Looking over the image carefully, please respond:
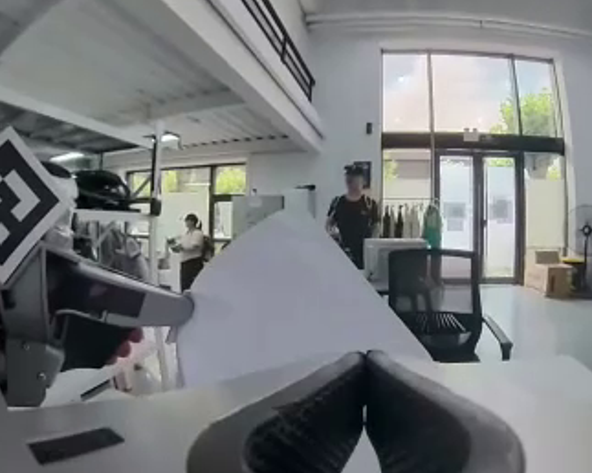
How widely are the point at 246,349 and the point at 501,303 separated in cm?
424.5

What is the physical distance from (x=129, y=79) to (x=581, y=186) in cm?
705.6

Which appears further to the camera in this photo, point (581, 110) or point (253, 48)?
point (581, 110)

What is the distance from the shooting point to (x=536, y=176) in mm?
3819

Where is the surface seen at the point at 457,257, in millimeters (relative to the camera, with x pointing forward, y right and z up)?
(1342, 865, -129)

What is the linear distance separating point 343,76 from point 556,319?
5.123 m

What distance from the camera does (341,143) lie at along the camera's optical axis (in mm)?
4641

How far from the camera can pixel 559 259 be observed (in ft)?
11.159

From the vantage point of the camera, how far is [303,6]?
410.7cm

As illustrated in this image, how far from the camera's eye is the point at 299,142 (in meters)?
4.198

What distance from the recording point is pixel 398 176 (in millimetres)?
4614

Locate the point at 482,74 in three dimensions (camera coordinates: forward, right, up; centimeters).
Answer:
(400.3, 346.0, 314.8)

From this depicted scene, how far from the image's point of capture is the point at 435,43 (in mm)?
4026

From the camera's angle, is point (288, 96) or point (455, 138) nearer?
point (288, 96)

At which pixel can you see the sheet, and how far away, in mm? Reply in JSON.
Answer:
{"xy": [277, 294], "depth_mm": 256}

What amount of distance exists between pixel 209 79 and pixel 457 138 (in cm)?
410.1

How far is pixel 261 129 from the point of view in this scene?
442.6 centimetres

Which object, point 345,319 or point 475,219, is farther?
point 475,219
